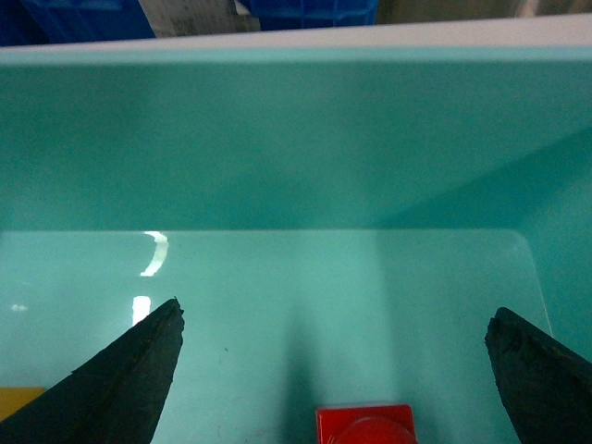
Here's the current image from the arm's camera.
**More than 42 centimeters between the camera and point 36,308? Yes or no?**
no

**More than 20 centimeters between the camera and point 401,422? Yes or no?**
no

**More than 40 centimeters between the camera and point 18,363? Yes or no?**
no

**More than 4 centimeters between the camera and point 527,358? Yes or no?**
yes

